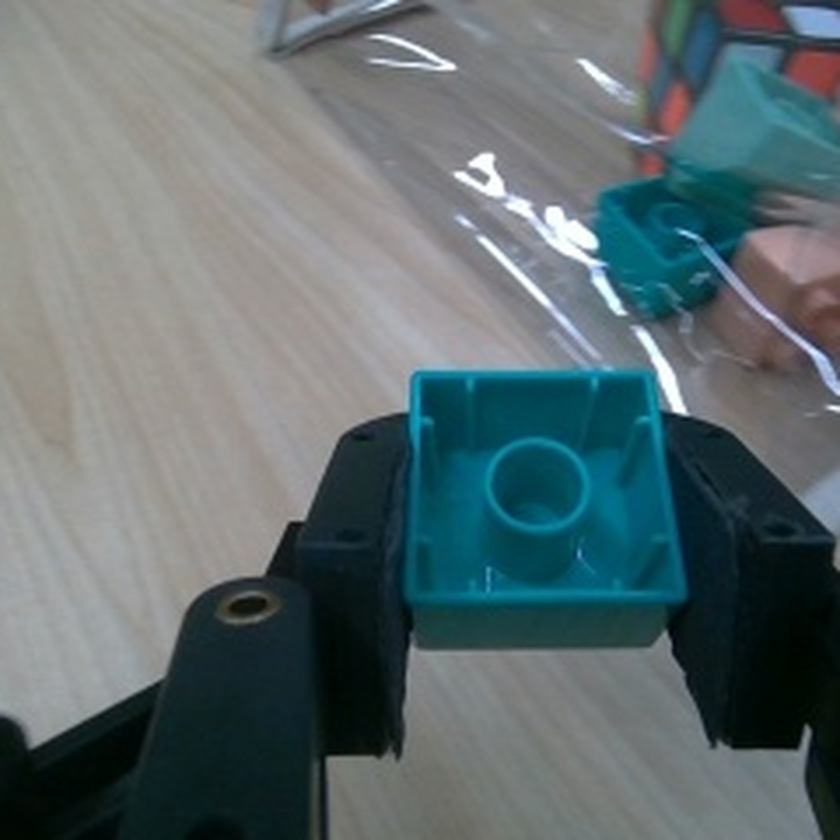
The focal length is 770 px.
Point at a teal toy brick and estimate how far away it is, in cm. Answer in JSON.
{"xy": [544, 540], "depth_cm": 8.2}
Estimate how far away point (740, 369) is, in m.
0.200
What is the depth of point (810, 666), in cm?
7.2
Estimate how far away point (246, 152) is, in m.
0.241
